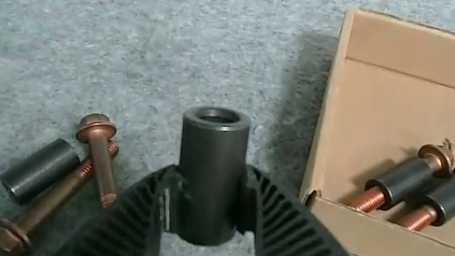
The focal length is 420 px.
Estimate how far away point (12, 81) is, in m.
0.257
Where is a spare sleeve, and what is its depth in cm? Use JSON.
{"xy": [39, 169], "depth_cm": 20.3}
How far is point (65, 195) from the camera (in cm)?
20.2
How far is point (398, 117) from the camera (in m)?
0.273
